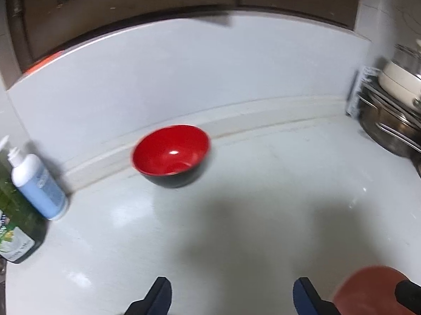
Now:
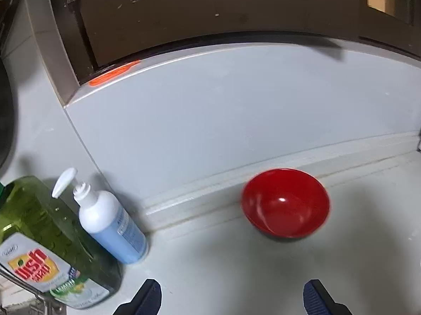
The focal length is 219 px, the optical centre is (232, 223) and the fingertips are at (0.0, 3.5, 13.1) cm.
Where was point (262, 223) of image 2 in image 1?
[155, 174]
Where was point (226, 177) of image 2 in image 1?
[129, 138]
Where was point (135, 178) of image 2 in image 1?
[56, 144]
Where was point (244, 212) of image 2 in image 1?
[138, 166]
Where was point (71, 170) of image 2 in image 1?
[7, 136]
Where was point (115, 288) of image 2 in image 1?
[41, 240]
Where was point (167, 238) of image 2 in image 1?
[84, 195]
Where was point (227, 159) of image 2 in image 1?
[129, 122]
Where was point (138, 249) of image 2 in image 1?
[57, 203]
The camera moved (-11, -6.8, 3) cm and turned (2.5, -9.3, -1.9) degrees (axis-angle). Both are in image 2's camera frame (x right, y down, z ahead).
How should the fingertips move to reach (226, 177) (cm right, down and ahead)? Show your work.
Match in image 1: (129, 138)
Lens distortion: too large to triangulate
Depth by eye: about 33.7 cm
Right of the camera = (x - centre x) * depth / focal length = (226 - 232) * 33.7 / 219 = -0.9 cm
Down from the camera = (y - centre y) * depth / focal length = (177 - 223) * 33.7 / 219 = -7.1 cm
From the fingertips = (right, down, depth) - fingertips = (-0.9, -7.1, 33.7) - (0.0, 3.5, 13.1) = (-0.9, -10.6, 20.6) cm
Would closing now pinch that exact spot? no
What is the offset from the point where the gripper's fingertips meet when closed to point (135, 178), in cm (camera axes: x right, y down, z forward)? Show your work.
Match in image 1: (56, 144)
Lens distortion: too large to triangulate
Depth by eye: about 28.3 cm
Right of the camera: about -13.7 cm
Down from the camera: about -6.3 cm
From the fingertips = (right, down, depth) - fingertips = (-13.7, -6.3, 28.3) - (0.0, 3.5, 13.1) = (-13.7, -9.8, 15.2) cm
Would closing now pinch that exact spot? no
